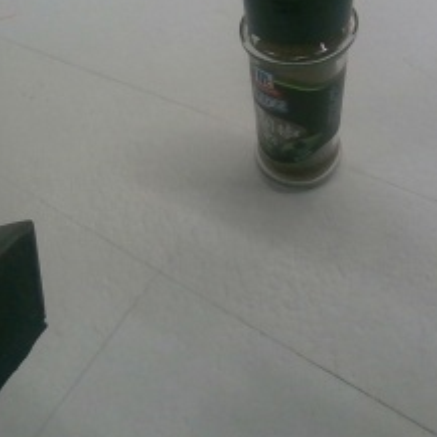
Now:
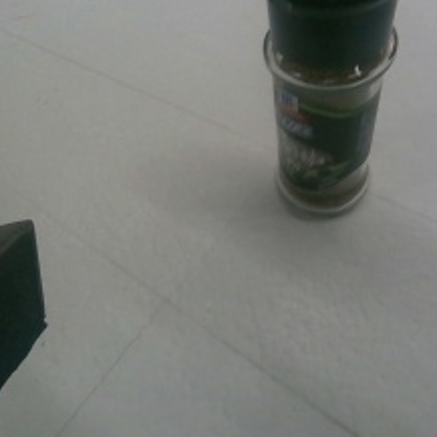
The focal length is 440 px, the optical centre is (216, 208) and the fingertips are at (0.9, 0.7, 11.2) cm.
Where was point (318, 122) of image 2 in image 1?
[291, 96]
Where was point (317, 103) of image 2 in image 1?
[289, 79]
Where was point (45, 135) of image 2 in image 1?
[34, 128]
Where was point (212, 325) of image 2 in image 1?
[203, 290]
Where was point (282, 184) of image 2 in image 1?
[262, 160]
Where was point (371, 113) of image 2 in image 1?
[338, 88]
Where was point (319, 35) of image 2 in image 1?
[288, 15]
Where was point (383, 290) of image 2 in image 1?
[357, 250]
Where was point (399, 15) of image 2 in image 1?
[360, 0]
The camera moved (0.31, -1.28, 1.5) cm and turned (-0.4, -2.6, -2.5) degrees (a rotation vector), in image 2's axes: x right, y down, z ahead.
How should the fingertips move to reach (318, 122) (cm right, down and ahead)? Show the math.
Match in image 1: (291, 96)
Lens distortion: small
Corrected for the turn = (291, 96) rotated by (0.4, 2.6, 2.5) degrees = (317, 96)
Parallax in y = 96 - 122 = -26 px
Pixels from centre = 96 - 208 = -112 px
Depth = (focal length × move down - pixels from centre × move ahead) / parallax = (440 × (-1.28) - (-112) × 1.5) / (-26) = (-563.2 - (-168)) / (-26) = -395.2 / (-26) = 15.2 cm
Right of the camera = (x - centre x) × depth / focal length = (318 - 216) × 15.2 / 440 = 3.5 cm
Down from the camera = (y - centre y) × depth / focal length = (122 - 208) × 15.2 / 440 = -3.0 cm
Offset = (right, down, depth) - fingertips = (3.5, -3.0, 15.2) - (0.9, 0.7, 11.2) = (2.6, -3.7, 4.0) cm
Would the fingertips close on that exact spot? no
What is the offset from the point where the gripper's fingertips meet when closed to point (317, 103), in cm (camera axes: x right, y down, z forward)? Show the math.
Match in image 1: (289, 79)
Lens distortion: small
Corrected for the turn = (289, 79) rotated by (0.4, 2.6, 2.5) degrees = (316, 78)
Parallax in y = 78 - 103 = -25 px
Pixels from centre = 78 - 208 = -130 px
Depth = (focal length × move down - pixels from centre × move ahead) / parallax = (440 × (-1.28) - (-130) × 1.5) / (-25) = (-563.2 - (-195)) / (-25) = -368.2 / (-25) = 14.7 cm
Right of the camera = (x - centre x) × depth / focal length = (317 - 216) × 14.7 / 440 = 3.4 cm
Down from the camera = (y - centre y) × depth / focal length = (103 - 208) × 14.7 / 440 = -3.5 cm
Offset = (right, down, depth) - fingertips = (3.4, -3.5, 14.7) - (0.9, 0.7, 11.2) = (2.5, -4.2, 3.5) cm
Would the fingertips close on that exact spot? no
